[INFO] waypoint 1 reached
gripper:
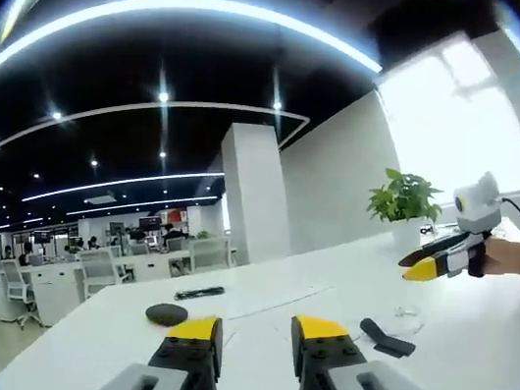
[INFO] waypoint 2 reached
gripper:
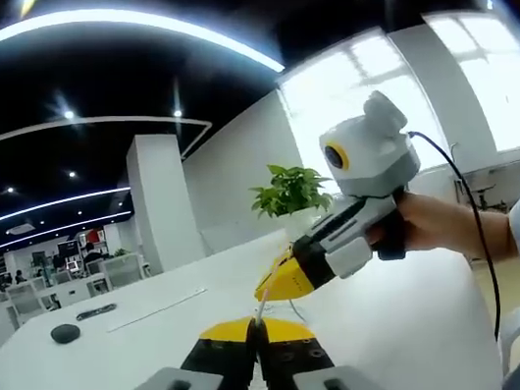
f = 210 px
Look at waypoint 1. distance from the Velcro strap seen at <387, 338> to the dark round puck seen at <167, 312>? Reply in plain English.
As the crow flies, the Velcro strap seen at <387, 338> to the dark round puck seen at <167, 312> is 41.7 cm.

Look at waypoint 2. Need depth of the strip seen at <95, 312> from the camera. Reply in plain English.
The camera depth at the strip seen at <95, 312> is 41.7 cm.

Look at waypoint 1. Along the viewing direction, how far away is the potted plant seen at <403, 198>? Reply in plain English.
The potted plant seen at <403, 198> lies at roughly 71.2 cm from the camera.

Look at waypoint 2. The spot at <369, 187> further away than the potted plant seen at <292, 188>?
no

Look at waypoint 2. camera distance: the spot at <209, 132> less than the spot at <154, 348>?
no

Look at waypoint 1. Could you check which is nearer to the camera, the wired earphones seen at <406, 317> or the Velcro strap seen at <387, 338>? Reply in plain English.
Of the wired earphones seen at <406, 317> and the Velcro strap seen at <387, 338>, the shallower in depth is the Velcro strap.

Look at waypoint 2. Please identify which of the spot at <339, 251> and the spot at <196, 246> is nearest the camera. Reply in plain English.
Of the spot at <339, 251> and the spot at <196, 246>, the one in front from the camera's view is the spot at <339, 251>.

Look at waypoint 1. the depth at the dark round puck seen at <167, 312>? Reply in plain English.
The range from the camera to the dark round puck seen at <167, 312> is 36.0 cm.

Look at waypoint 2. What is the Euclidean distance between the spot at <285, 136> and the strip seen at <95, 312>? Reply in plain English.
The strip seen at <95, 312> lies at a distance from the spot at <285, 136> of about 261.8 cm.

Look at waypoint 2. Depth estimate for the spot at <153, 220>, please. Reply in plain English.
The spot at <153, 220> sits 248.0 cm from the camera.

